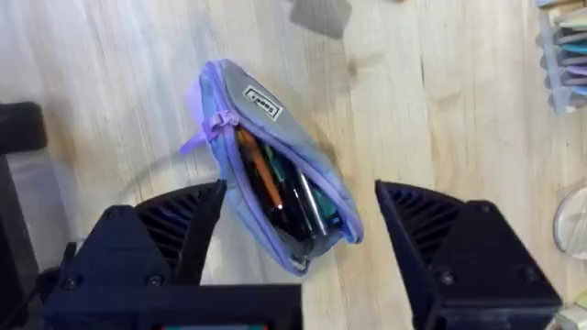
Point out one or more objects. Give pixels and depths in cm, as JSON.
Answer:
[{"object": "unzipped lavender pouch", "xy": [234, 83], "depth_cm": 29.4}]

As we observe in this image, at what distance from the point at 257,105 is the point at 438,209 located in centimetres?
20.2

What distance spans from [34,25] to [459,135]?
0.470 meters

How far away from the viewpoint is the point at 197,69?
0.351 metres

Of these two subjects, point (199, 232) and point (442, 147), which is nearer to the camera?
point (199, 232)

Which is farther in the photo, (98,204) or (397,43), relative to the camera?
(397,43)

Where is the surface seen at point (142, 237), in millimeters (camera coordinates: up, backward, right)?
(-29, -126, -58)

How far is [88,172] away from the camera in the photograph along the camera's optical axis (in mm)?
346

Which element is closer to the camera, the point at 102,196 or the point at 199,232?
the point at 199,232

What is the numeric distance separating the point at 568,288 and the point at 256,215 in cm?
46.7

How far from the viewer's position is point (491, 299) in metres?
0.100

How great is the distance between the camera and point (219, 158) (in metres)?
0.294

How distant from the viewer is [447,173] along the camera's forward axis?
41.3 cm

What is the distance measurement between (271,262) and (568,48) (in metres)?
0.416

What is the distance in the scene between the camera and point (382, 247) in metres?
0.412

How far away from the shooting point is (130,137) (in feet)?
1.144

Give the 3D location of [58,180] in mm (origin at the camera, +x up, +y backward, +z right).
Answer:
(-21, -342, -244)

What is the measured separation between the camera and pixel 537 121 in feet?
1.396
